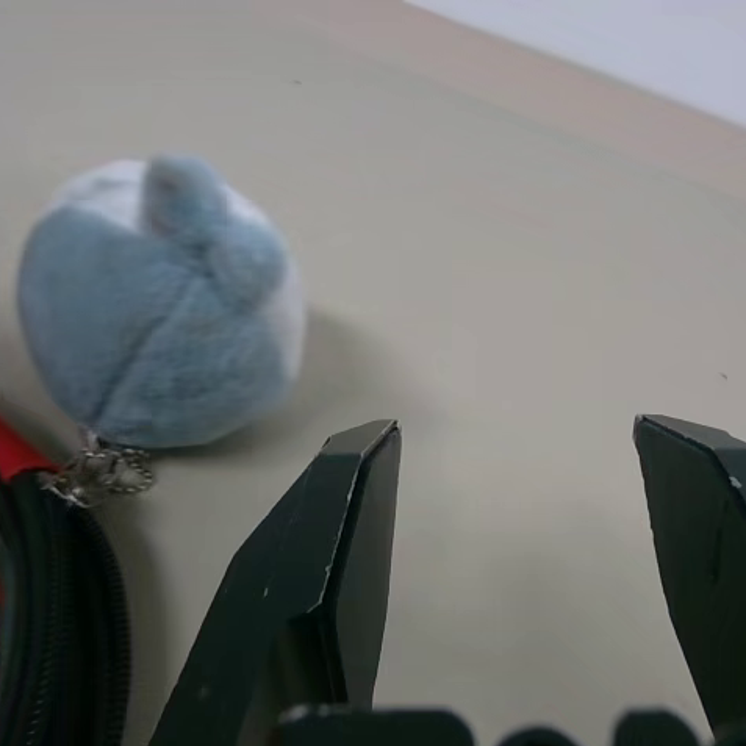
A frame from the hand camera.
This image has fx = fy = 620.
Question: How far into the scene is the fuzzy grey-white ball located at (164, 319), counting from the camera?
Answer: 0.139 m

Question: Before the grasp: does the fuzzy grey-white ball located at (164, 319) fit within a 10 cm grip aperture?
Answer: Yes

